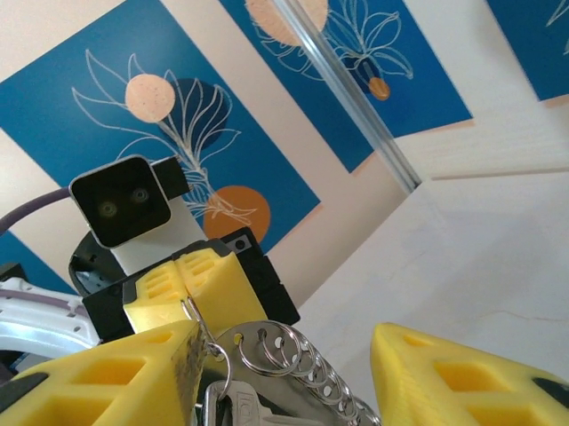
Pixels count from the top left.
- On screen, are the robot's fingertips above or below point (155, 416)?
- In the photo, the robot's fingertips are above point (155, 416).
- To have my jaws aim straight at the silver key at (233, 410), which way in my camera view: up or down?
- Shift down, then it points at the silver key at (233, 410).
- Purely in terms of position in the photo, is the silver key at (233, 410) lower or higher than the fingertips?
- The silver key at (233, 410) is lower in the photo.
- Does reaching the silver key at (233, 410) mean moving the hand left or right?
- I'd say left.
